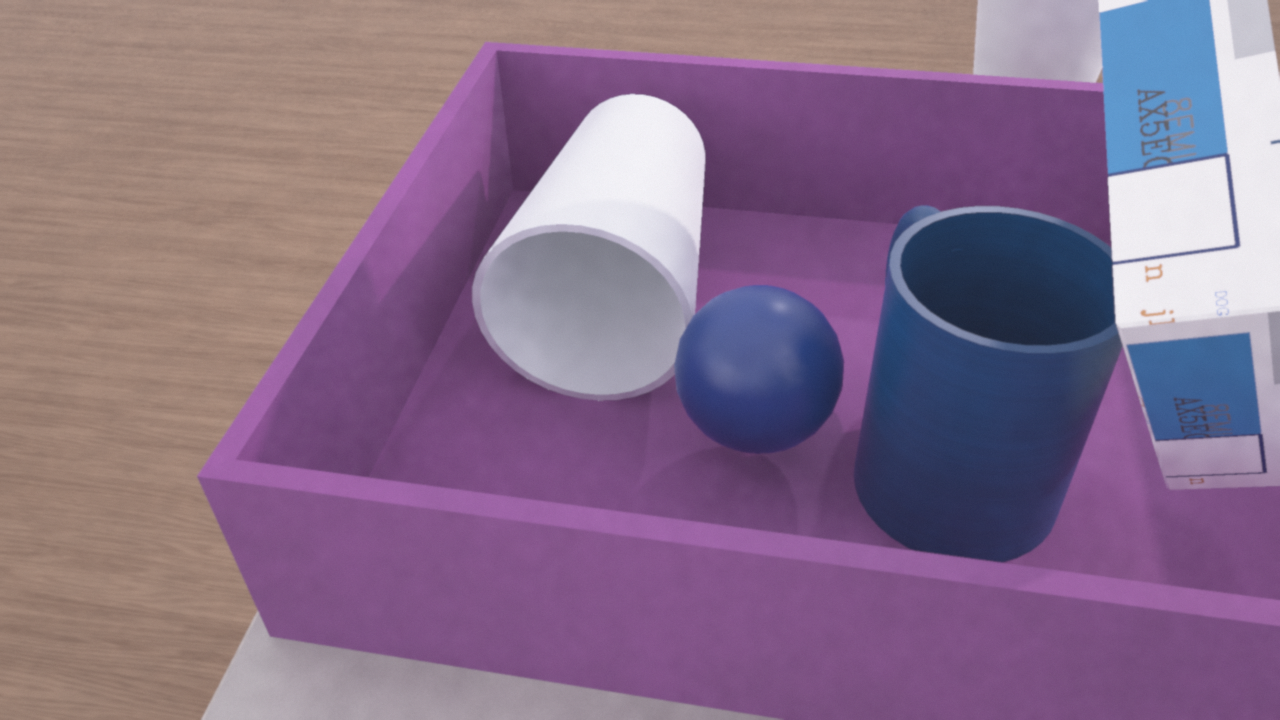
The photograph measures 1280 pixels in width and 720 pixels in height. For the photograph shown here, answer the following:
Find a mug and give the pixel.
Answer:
(975, 403)

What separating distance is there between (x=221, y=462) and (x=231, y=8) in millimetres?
3017

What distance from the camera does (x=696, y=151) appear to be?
0.43 metres

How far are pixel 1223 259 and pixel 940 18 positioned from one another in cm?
279.2

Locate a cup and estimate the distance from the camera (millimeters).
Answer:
(596, 286), 435 millimeters

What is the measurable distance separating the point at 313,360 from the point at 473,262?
0.490ft

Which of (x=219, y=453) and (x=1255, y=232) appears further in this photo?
(x=219, y=453)

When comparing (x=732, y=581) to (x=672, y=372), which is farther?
(x=672, y=372)

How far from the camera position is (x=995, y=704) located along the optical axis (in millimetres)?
279

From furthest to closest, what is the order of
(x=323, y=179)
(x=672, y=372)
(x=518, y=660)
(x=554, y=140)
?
(x=323, y=179)
(x=554, y=140)
(x=672, y=372)
(x=518, y=660)

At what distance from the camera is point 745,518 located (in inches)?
14.00

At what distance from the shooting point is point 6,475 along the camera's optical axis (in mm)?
1644

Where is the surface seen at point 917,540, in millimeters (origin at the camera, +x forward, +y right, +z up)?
(340, 90, -58)

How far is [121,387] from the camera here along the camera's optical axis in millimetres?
1789

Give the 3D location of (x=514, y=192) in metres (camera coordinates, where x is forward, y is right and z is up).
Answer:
(0.507, -0.061, 0.081)

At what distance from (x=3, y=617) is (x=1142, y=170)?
1.61 meters

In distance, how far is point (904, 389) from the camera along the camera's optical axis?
310 millimetres

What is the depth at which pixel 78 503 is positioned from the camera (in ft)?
5.25

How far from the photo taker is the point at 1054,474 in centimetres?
31.6
